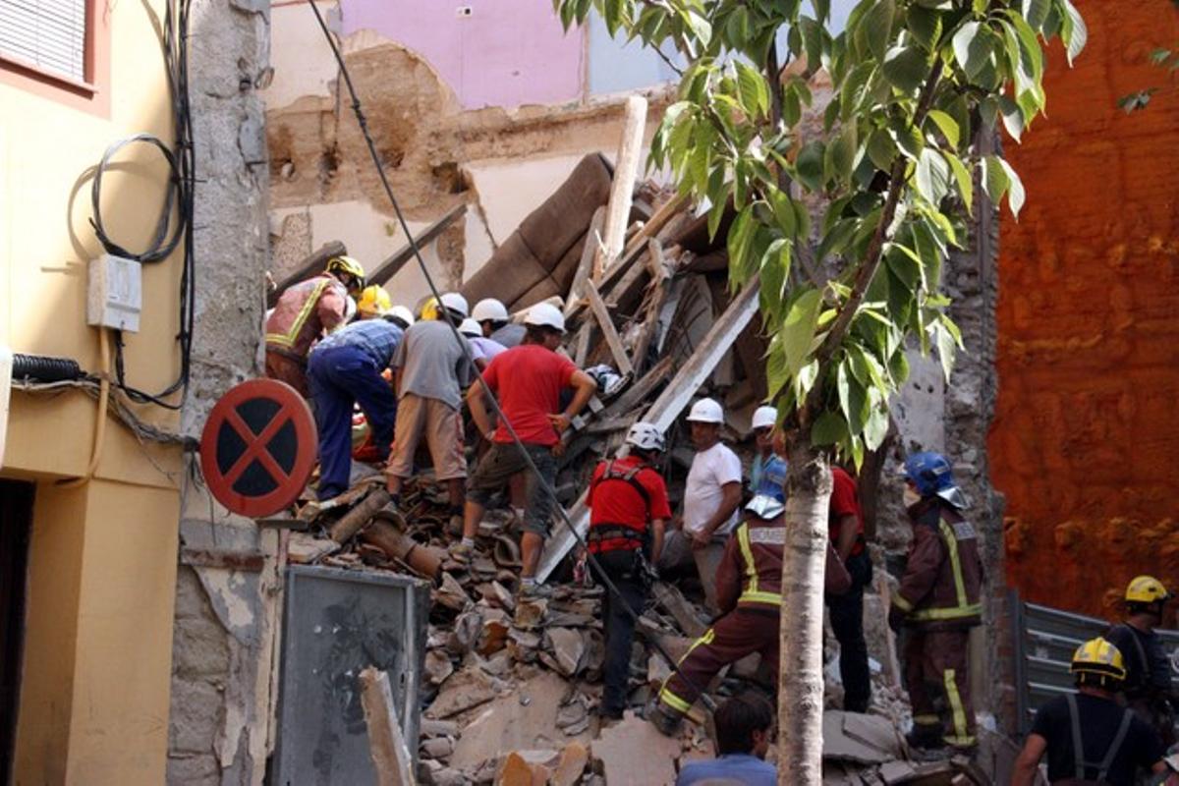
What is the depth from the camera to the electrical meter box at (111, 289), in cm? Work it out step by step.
Edges: (115, 255), (115, 330)
True span parallel to the image plane ≈ 34.2 cm
Span in the image = 330 − 255 = 75 px
Focal length ≈ 1920 px
Distance from the camera = focal length × true span / span in the image = 1920 × 34.2 / 75 = 875.5 cm
